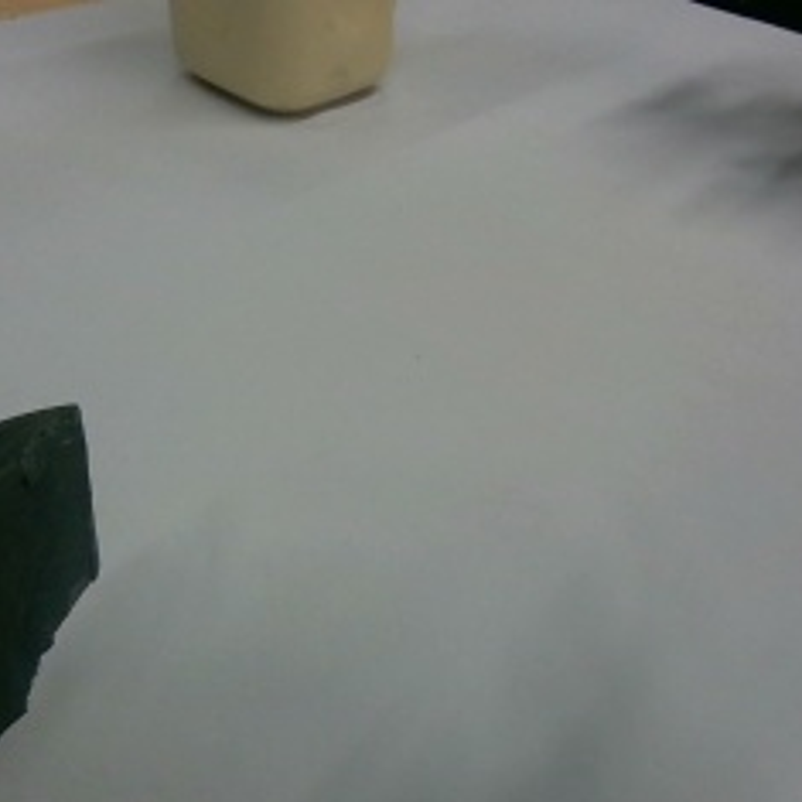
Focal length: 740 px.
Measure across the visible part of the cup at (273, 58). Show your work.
True size ≈ 9.7 cm
Endpoints: (179, 58), (390, 58)
Size in pixels = 390 - 179 = 211 px
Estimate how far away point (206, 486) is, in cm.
18.3
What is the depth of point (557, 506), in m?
0.190
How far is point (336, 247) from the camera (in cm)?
26.3
